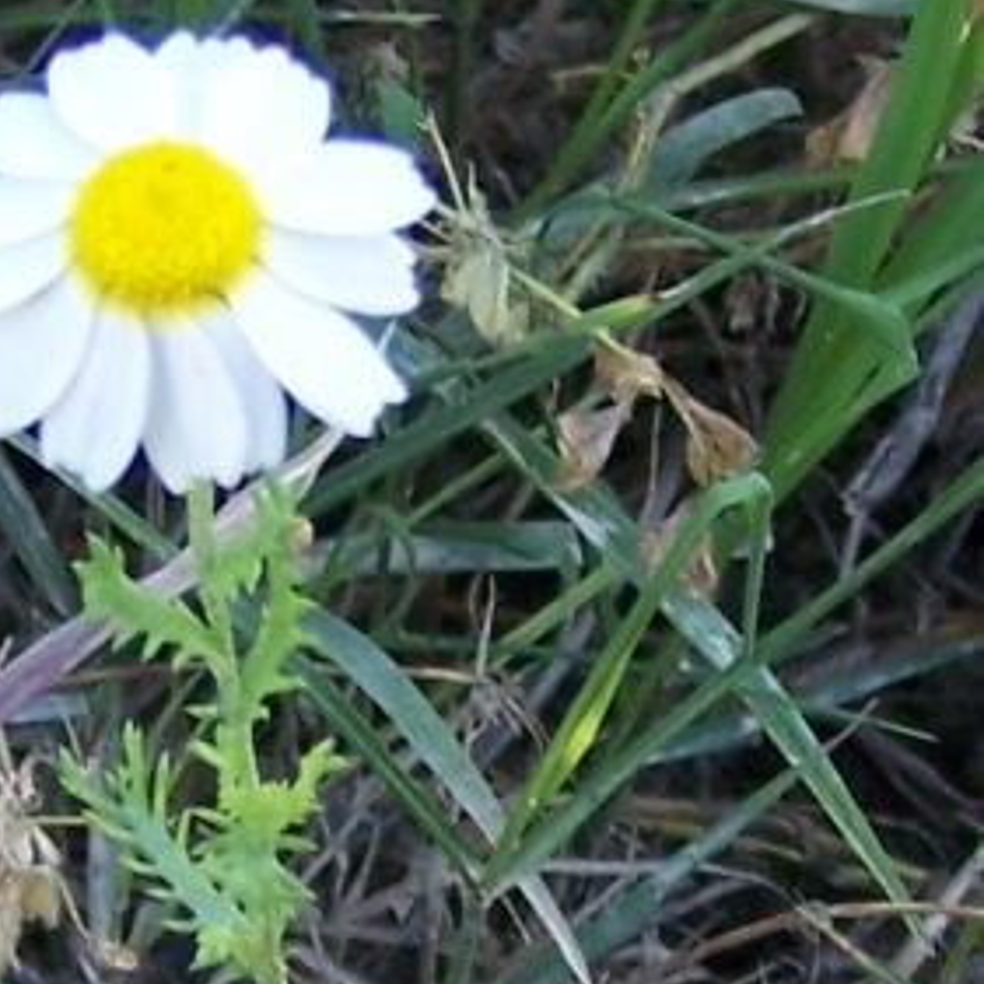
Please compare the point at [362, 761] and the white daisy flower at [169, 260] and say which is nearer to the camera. the white daisy flower at [169, 260]
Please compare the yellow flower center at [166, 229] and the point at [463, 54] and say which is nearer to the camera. the yellow flower center at [166, 229]
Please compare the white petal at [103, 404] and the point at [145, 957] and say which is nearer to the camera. the white petal at [103, 404]
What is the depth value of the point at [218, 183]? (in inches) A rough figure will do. 9 in
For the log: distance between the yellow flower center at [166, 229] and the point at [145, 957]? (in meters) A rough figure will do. 0.11 m
